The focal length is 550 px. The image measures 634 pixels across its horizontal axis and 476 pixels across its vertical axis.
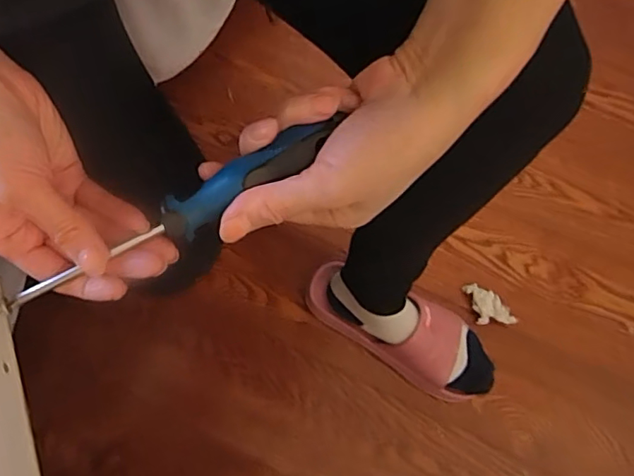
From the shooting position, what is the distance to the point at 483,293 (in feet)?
2.409

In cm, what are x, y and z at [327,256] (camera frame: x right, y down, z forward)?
(1.0, 2.5, 74.6)

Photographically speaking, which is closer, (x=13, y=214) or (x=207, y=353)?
(x=13, y=214)

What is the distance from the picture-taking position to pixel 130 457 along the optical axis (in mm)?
649

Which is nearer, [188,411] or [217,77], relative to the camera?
[188,411]

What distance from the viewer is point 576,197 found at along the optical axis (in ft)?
2.639

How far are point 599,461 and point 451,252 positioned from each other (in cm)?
30.6

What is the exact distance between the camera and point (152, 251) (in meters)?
0.279

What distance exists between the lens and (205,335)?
2.321 ft

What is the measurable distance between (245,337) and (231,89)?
1.272ft

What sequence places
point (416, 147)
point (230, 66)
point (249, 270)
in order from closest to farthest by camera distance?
point (416, 147), point (249, 270), point (230, 66)

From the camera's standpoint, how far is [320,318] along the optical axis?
0.719 metres

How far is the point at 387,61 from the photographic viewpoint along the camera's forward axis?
264 mm

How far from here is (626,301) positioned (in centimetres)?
75.6

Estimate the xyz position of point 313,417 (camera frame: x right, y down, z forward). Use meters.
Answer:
(-0.007, 0.225, 0.695)

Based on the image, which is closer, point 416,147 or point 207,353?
point 416,147

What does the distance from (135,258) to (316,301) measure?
45.9cm

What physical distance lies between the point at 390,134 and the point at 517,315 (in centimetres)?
56.3

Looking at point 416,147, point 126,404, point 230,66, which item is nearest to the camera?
point 416,147

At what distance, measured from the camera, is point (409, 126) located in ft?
0.814

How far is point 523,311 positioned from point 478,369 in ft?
0.367

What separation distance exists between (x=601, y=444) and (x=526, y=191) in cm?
33.4

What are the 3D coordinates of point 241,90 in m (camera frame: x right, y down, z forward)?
(-0.122, -0.232, 0.854)
